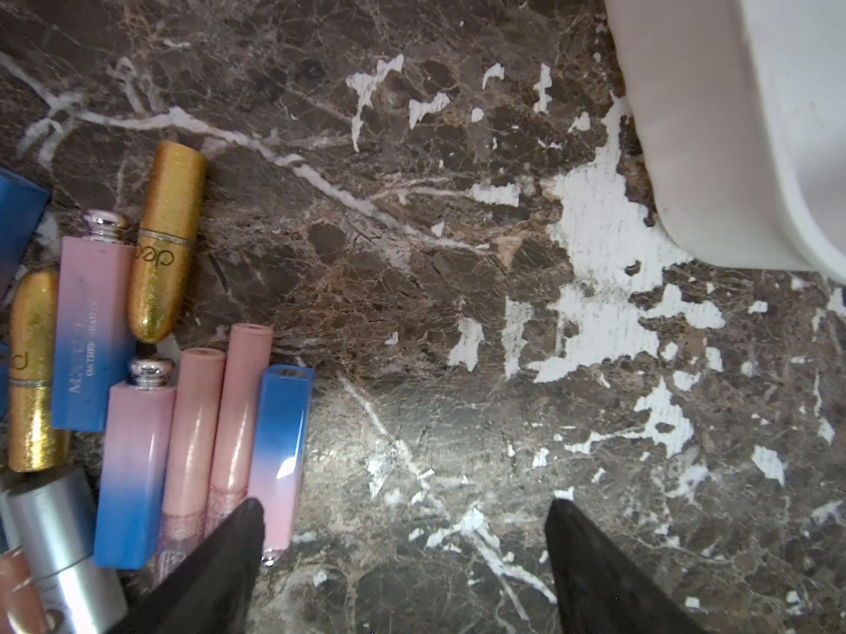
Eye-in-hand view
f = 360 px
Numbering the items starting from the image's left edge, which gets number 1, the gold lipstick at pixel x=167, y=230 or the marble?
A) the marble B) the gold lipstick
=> B)
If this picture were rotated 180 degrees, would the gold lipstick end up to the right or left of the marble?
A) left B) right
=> B)
